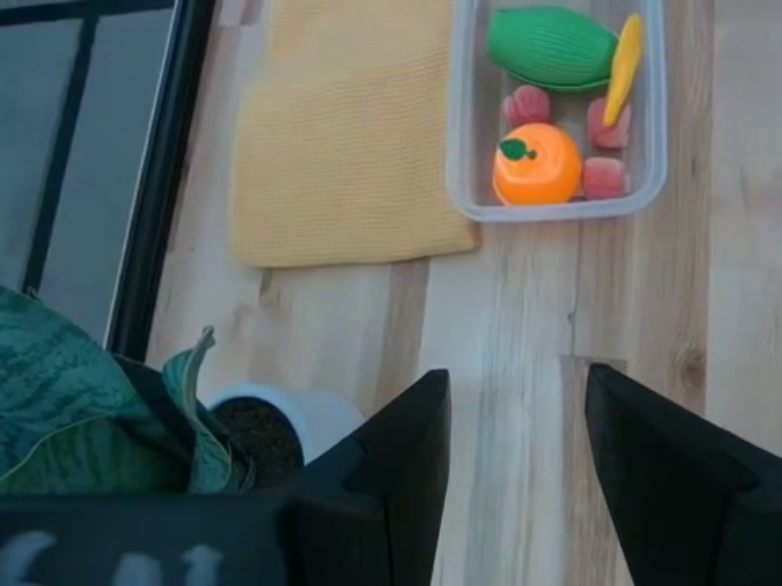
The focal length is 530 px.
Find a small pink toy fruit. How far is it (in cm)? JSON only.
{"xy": [603, 181], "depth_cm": 31.4}
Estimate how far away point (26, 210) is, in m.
1.714
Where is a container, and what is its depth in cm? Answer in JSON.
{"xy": [481, 82], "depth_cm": 34.5}
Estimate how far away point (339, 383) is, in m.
0.361
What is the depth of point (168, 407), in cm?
22.2
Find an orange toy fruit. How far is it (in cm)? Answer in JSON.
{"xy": [535, 157], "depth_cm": 30.1}
